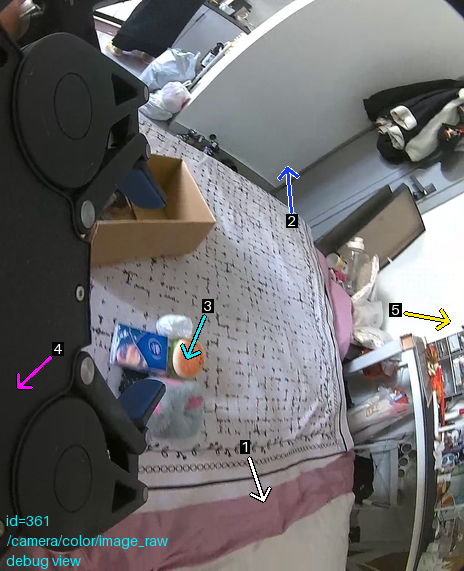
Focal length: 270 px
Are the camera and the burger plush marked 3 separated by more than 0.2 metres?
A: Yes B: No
A: Yes
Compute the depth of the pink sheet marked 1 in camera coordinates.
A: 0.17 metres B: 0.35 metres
B: 0.35 metres
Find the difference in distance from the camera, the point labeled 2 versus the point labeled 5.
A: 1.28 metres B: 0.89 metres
B: 0.89 metres
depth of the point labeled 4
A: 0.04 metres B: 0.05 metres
A: 0.04 metres
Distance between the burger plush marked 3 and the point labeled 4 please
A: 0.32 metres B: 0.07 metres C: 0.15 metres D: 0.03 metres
A: 0.32 metres
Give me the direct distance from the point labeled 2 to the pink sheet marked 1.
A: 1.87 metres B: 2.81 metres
A: 1.87 metres
